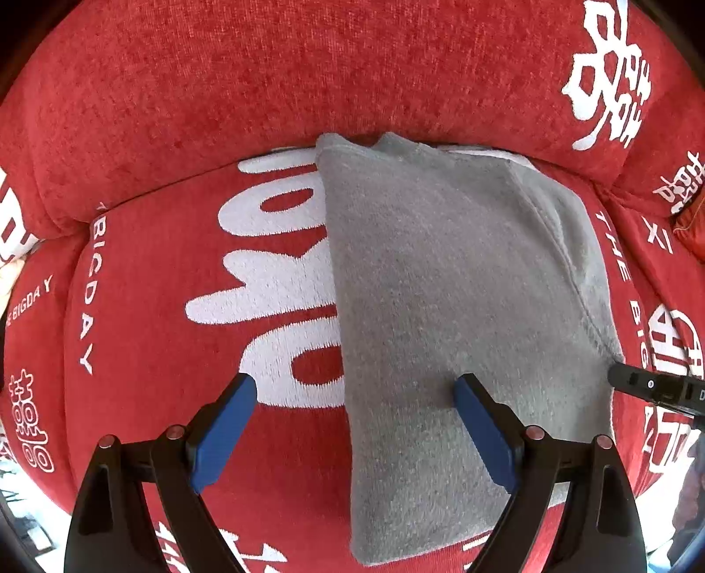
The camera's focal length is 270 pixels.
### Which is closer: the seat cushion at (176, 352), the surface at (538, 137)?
In the depth comparison of the seat cushion at (176, 352) and the surface at (538, 137), the closer one is the seat cushion at (176, 352).

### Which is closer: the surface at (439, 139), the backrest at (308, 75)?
In the depth comparison of the surface at (439, 139) and the backrest at (308, 75), the closer one is the backrest at (308, 75).

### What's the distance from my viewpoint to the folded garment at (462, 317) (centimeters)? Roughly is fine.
The folded garment at (462, 317) lies at roughly 14 cm from the camera.

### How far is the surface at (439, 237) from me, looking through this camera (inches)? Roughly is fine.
Measured from the camera, the surface at (439, 237) is 6 in away.

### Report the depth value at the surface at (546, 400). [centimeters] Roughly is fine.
The surface at (546, 400) appears at a camera distance of 12 cm.

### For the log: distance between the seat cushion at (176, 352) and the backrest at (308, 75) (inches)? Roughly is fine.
Going straight from the seat cushion at (176, 352) to the backrest at (308, 75) covers 9 in.

